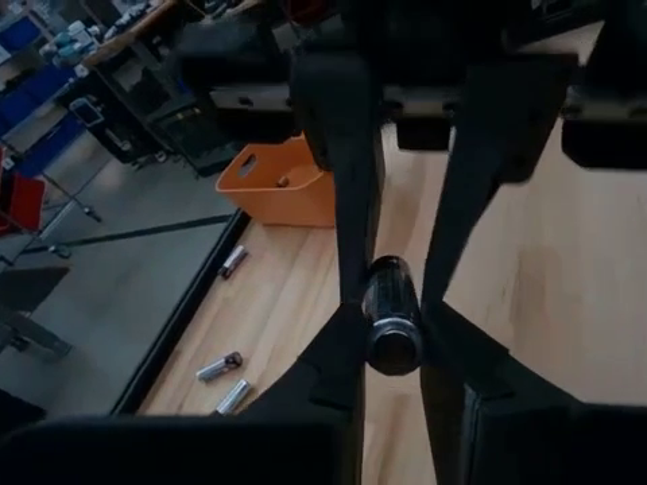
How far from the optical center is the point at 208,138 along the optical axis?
301.4cm

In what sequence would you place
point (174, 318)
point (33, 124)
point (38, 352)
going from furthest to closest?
point (33, 124) > point (38, 352) > point (174, 318)

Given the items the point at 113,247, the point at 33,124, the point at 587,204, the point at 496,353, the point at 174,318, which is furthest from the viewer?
the point at 33,124

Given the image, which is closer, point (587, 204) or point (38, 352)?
point (587, 204)

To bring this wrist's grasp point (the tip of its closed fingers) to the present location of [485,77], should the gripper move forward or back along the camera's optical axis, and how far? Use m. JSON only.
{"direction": "forward", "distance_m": 0.019}

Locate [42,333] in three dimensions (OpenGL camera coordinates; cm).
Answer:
(-156.8, -50.9, -246.1)

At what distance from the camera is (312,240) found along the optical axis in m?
0.533

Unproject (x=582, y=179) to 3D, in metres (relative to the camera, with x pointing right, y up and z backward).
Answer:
(0.233, 0.056, -0.383)

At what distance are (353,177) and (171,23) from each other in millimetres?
3745

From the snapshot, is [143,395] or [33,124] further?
[33,124]

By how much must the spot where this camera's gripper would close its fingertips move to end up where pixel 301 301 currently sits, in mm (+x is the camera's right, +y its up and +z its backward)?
(-37, -43, -359)

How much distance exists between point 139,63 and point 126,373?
2514mm

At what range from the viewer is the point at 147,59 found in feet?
10.771

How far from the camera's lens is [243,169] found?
623 mm

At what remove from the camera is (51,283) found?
325.4cm

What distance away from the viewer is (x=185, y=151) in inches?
124.35

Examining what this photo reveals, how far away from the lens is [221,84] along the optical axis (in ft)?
0.566

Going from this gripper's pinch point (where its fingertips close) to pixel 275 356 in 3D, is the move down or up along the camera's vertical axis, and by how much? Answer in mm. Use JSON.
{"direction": "down", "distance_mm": 92}

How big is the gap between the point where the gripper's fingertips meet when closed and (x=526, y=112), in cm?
7.8

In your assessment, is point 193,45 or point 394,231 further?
point 394,231

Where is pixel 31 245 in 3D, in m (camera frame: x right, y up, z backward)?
(-2.590, -0.031, -3.925)

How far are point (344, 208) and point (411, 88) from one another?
53mm

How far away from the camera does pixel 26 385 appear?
7.945 ft

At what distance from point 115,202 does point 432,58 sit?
13.542ft

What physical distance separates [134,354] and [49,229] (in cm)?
216.4

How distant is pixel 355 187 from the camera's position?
5.45 inches

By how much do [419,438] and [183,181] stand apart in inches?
130.17
